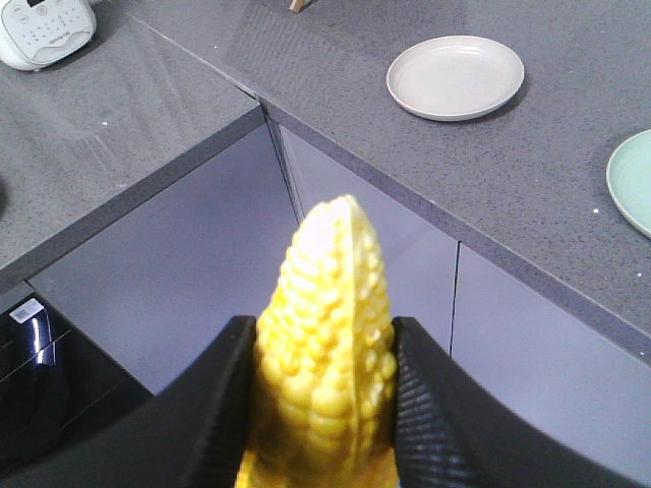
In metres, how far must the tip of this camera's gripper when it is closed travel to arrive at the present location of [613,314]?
0.48

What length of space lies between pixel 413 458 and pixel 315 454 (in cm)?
2.0

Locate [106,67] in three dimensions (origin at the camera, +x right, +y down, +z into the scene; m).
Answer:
(-0.425, -0.312, 0.974)

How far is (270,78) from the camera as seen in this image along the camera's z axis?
0.86 meters

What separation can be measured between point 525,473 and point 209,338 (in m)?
1.10

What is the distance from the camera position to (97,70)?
0.97 meters

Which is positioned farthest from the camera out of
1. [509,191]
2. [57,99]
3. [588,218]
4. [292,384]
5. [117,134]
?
[57,99]

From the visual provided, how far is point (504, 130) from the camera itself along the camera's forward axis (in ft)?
2.25

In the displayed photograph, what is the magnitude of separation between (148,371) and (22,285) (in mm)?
375

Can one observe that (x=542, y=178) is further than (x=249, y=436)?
Yes

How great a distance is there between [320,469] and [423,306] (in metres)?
0.79

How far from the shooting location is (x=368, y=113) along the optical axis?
2.487 ft

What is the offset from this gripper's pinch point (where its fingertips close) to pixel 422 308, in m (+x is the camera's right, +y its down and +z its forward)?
(0.169, 0.110, 0.763)

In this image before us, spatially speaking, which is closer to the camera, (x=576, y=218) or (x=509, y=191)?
(x=576, y=218)

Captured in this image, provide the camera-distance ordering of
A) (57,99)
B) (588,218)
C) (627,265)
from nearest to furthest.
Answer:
(627,265)
(588,218)
(57,99)

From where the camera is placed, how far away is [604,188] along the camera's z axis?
59.9 centimetres

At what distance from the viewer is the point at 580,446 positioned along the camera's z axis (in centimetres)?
74.5

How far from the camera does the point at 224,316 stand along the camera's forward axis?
3.627 feet

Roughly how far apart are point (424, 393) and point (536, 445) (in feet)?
0.08

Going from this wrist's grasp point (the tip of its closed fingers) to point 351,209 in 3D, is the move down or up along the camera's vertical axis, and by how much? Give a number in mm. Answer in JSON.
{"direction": "up", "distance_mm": 34}

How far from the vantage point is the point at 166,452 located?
0.211 feet

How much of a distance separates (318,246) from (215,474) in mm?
44

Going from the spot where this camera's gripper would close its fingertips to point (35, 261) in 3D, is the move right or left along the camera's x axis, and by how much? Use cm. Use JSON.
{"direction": "left", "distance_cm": 40.8}

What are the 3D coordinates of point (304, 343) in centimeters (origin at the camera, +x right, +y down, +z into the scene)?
(-0.4, 2.3, 10.0)

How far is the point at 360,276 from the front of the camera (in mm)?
100

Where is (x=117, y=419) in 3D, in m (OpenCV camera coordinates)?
(-0.435, 0.397, 1.052)

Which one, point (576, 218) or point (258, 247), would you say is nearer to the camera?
point (576, 218)
